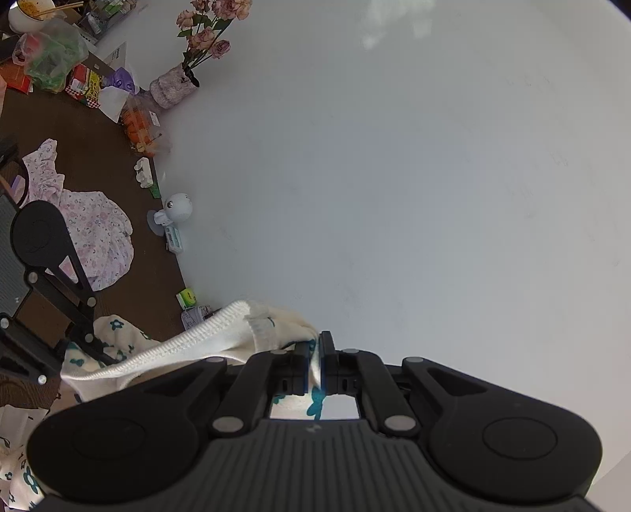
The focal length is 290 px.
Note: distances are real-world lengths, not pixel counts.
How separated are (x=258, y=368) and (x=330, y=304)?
64.4 centimetres

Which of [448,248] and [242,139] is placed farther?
[242,139]

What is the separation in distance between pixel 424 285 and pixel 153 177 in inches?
34.95

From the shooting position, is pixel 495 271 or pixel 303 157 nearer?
pixel 495 271

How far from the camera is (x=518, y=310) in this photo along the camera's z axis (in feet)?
2.008

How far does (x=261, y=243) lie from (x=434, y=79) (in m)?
0.706

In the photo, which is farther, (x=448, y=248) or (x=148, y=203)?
(x=148, y=203)

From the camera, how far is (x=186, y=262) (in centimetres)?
81.2

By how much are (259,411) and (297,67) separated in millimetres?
1003

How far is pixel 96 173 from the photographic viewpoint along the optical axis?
0.558m

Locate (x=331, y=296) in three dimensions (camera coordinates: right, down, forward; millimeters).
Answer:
(34, 70, 722)

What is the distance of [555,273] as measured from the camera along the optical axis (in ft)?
1.929

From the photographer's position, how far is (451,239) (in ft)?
2.184

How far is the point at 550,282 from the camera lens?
0.591 m

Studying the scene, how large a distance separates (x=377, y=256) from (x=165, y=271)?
1.856ft

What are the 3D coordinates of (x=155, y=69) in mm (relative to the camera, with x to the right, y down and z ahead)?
(-728, -893, 949)

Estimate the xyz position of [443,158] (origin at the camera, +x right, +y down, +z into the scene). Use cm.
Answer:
(32.9, -28.8, 68.0)

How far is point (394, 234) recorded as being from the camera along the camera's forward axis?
27.55 inches

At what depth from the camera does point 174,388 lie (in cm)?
6.8

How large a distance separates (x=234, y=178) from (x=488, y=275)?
73.7cm

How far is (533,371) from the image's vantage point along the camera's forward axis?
58.5 centimetres
